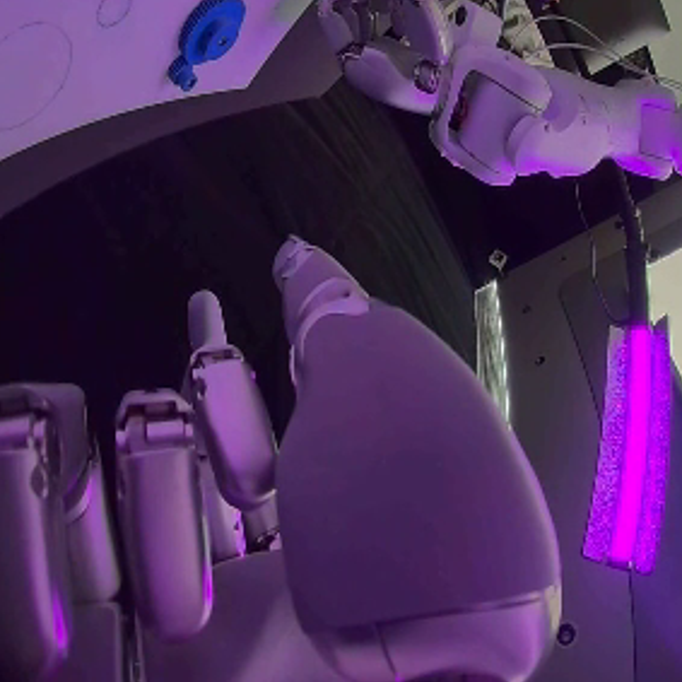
1. Which is closest to the camera between pixel (555,314) and pixel (283,63)?
A: pixel (283,63) B: pixel (555,314)
A
2. Give the depth of pixel (567,389) relative to the camera.
A: 172 cm B: 345 cm
A
3. Is pixel (167,80) more in the foreground than pixel (555,292)?
A: Yes B: No
A
